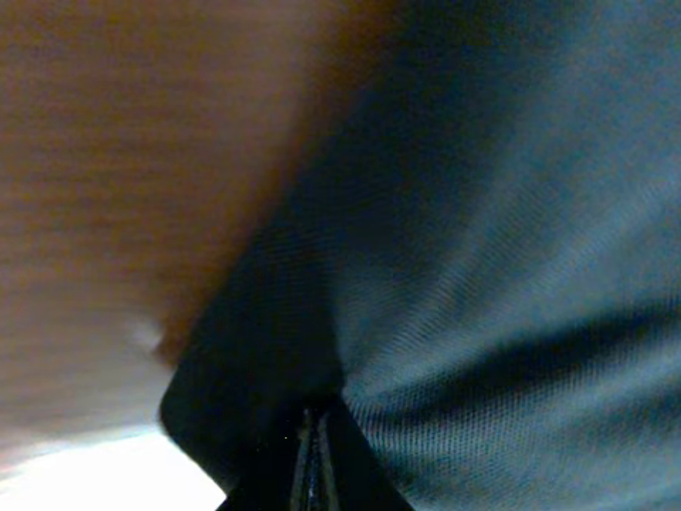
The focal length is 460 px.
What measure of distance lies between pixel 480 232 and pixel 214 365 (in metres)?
0.06

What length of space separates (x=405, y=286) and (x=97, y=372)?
0.183 ft

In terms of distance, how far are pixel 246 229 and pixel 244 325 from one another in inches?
0.72

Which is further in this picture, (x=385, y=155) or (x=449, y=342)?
(x=449, y=342)

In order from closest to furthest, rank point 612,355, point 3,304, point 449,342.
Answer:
point 3,304 < point 449,342 < point 612,355

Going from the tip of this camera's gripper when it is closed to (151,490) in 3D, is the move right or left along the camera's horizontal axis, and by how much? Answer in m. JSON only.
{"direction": "left", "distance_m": 0.030}

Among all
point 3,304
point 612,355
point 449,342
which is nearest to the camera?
point 3,304

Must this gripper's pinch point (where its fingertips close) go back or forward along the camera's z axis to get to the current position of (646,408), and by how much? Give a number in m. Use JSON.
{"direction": "forward", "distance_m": 0.041}

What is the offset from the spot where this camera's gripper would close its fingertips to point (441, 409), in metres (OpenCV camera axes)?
(0.031, 0.001, 0.011)

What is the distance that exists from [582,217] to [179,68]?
0.08 m

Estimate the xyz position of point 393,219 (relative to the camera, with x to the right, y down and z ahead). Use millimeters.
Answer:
(9, -6, 82)

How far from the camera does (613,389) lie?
0.409 ft

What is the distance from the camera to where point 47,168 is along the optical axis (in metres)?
0.06

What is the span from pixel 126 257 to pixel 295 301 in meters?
0.03

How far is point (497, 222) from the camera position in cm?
8.9

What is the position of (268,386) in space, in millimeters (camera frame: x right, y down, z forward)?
(-14, 25, 88)

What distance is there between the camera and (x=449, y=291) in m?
0.09

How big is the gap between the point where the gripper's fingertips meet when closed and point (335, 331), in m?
0.02

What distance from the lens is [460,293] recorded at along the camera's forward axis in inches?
3.68

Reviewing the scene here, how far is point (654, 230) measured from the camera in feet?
0.35

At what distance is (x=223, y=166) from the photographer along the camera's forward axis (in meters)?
0.07

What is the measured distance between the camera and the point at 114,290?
0.07 meters

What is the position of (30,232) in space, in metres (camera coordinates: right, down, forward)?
(-0.043, -0.003, 0.060)

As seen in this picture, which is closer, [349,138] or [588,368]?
[349,138]

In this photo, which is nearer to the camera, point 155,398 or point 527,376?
point 155,398

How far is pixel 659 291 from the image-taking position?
117 millimetres

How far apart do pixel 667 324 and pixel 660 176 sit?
0.142ft
